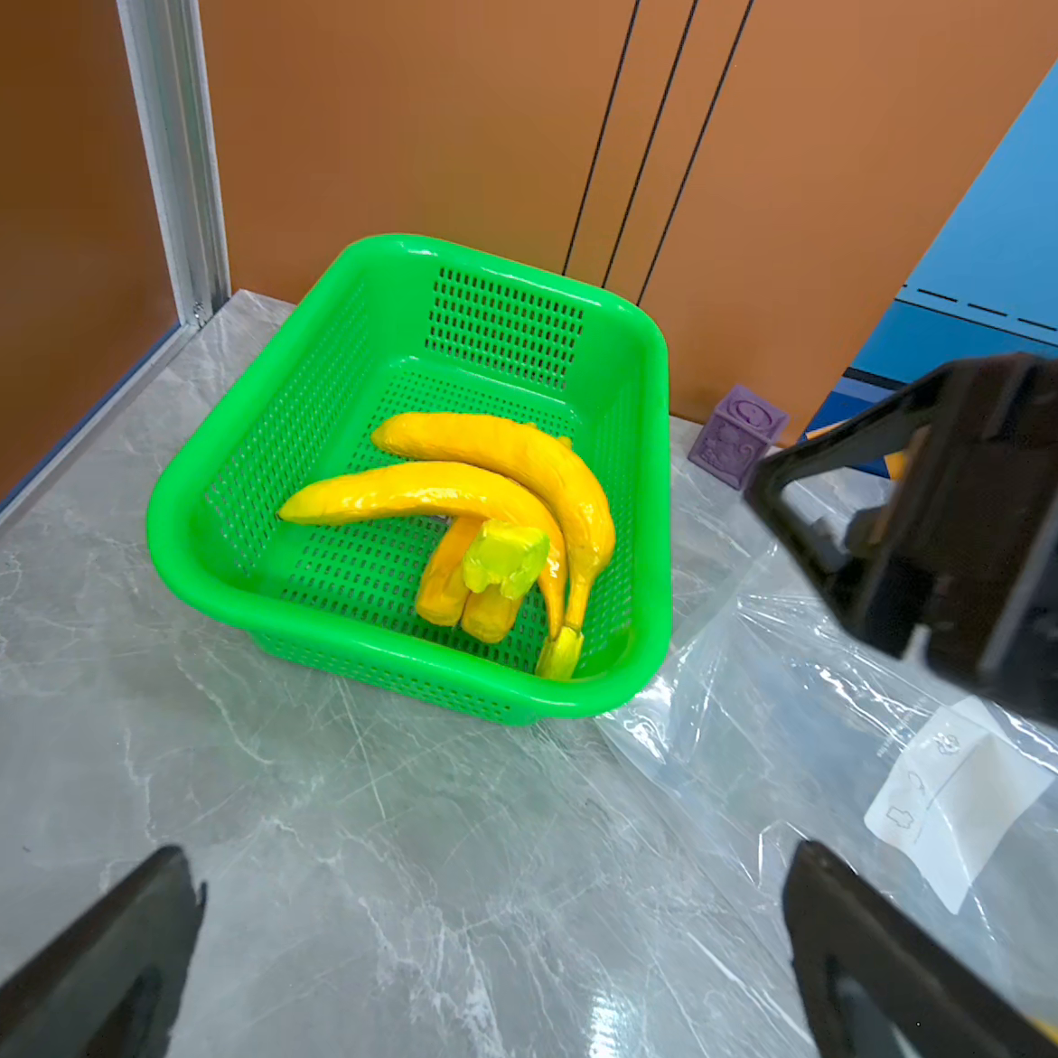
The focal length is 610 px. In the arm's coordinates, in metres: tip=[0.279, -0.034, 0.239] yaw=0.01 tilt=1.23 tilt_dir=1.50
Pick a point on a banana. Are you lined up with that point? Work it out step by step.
Banana: at (443, 593)
Going straight down, the gripper lands at: (378, 1043)
Error right in the picture ~ 0.007 m
Error up in the picture ~ 0.180 m
Picture right, in the arm's axes = (cos(yaw), sin(yaw)) = (cos(0.01), sin(0.01)) = (1.000, 0.010)
Picture up, in the arm's axes = (-sin(yaw), cos(yaw)) = (-0.010, 1.000)
Move = error right * picture right + error up * picture up = 0.007 * (1.000, 0.010) + 0.180 * (-0.010, 1.000) = (0.005, 0.180) m
New position = tip + move = (0.279, -0.034) + (0.005, 0.180) = (0.284, 0.146) m
Length of the move = sqrt(0.005**2 + 0.180**2) = 0.180 m
Lined up (within 0.02 m)? 0.180 >= 0.02, so no
